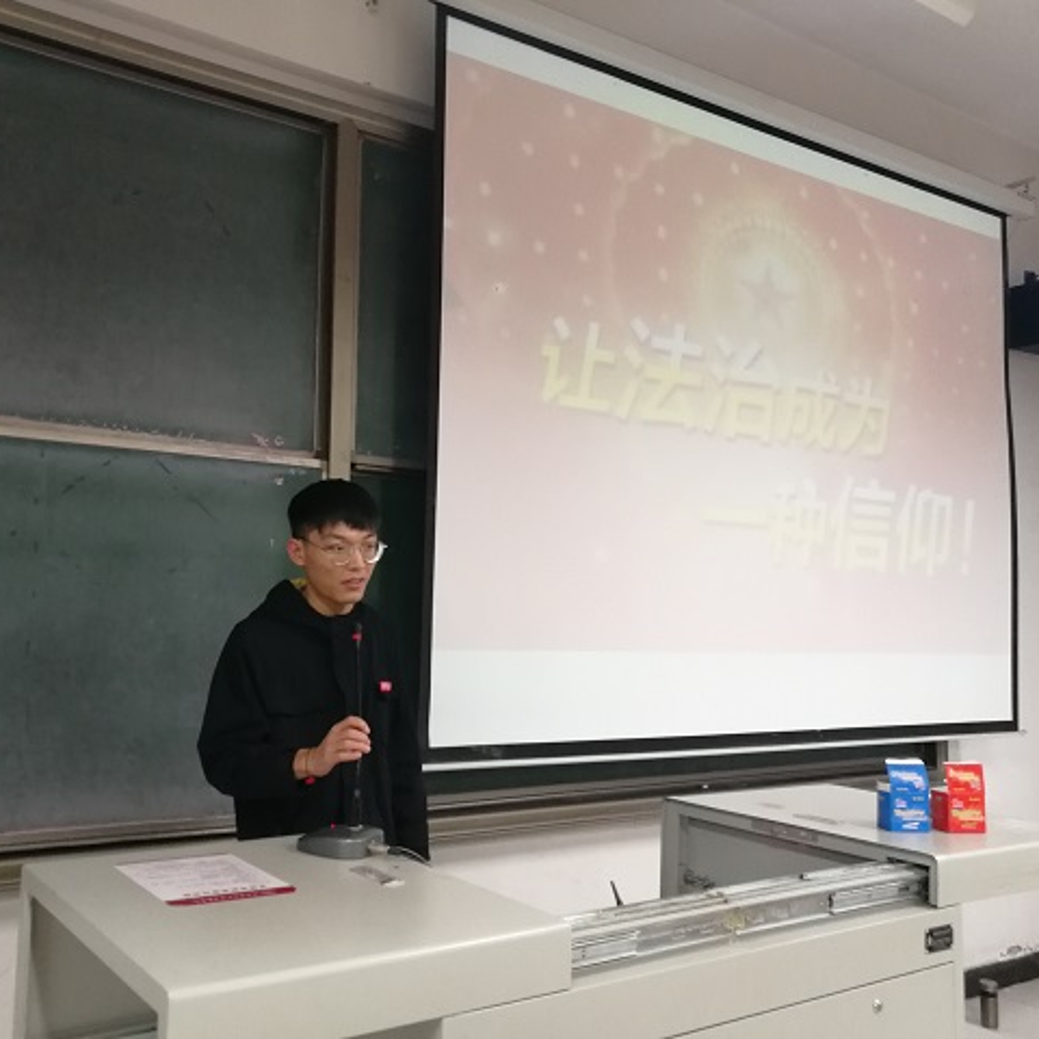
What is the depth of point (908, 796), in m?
2.361
